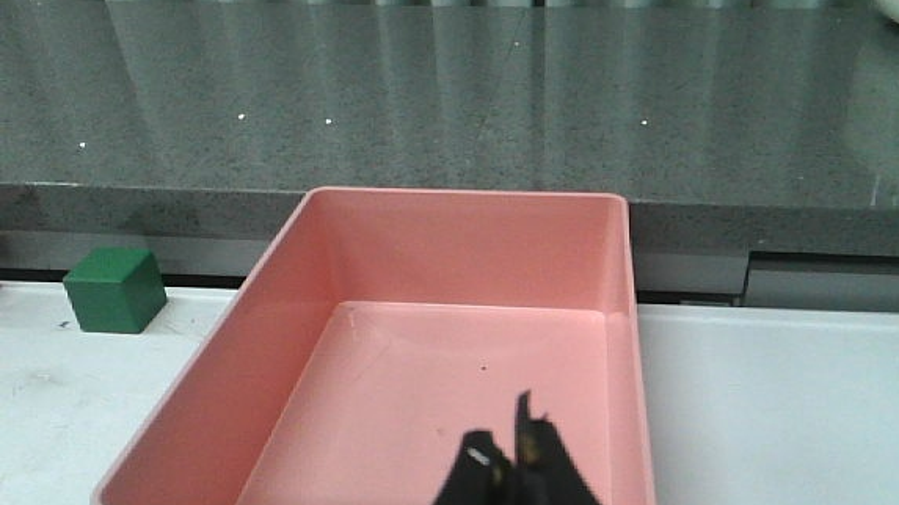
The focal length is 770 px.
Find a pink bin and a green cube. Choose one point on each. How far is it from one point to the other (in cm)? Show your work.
Pink bin: at (396, 317), depth ≈ 61.0 cm
Green cube: at (116, 294), depth ≈ 58.5 cm
Offset in the image plane ≈ 20.7 cm
Depth offset = 61.0 − 58.5 = 2.5 cm
Distance = √(offset in the image plane² + depth offset²) = √(20.7² + 2.5²) = 20.9 cm
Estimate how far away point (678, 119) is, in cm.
72.6
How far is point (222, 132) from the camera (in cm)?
71.2
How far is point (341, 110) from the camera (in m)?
0.758
